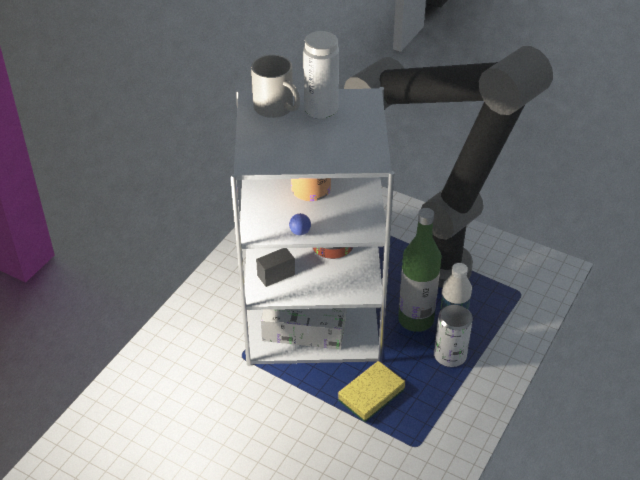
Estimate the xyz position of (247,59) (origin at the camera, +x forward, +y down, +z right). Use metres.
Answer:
(4.374, -0.780, -0.313)

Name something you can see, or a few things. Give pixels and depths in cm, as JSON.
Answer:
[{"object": "sponge", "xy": [371, 391], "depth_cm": 196.9}, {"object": "mug", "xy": [273, 86], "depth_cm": 176.9}]

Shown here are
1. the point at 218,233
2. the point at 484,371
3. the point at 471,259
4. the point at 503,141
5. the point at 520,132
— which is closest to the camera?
the point at 503,141

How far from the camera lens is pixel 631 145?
394.5 cm

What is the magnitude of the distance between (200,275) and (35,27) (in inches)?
108.04

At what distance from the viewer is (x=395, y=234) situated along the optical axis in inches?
91.50

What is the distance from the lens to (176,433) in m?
1.932

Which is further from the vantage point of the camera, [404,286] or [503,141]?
[404,286]

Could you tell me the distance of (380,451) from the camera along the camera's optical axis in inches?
74.86

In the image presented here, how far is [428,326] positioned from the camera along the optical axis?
2.113m

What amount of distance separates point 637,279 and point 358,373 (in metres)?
1.720

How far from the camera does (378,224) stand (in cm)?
185.4

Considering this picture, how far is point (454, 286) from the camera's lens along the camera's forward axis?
2008 millimetres

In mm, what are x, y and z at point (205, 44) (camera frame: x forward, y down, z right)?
(4458, -861, -504)

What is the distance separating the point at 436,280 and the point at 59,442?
794 millimetres

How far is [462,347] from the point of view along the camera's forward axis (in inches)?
78.87

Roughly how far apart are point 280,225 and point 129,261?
1.746m

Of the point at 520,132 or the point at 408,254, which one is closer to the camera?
the point at 408,254
